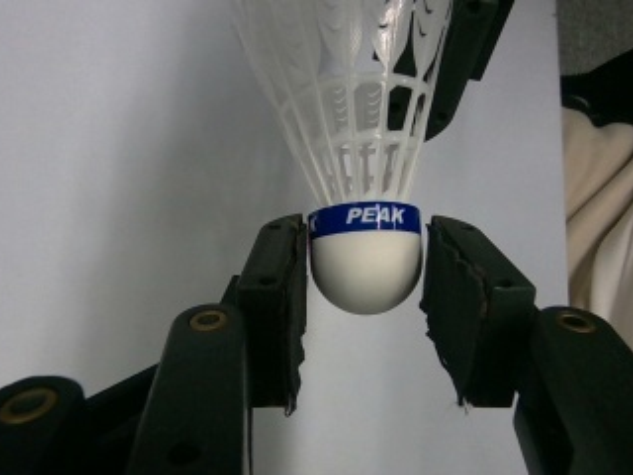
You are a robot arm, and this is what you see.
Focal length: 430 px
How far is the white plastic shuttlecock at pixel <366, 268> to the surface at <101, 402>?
Somewhere around 0.05 meters.
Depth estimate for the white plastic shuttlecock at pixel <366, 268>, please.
0.09 meters or so.
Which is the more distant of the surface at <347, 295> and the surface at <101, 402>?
The surface at <347, 295>.
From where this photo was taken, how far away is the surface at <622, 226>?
It's roughly 0.27 meters from the lens.
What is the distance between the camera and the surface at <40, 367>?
Estimated at 0.19 meters.
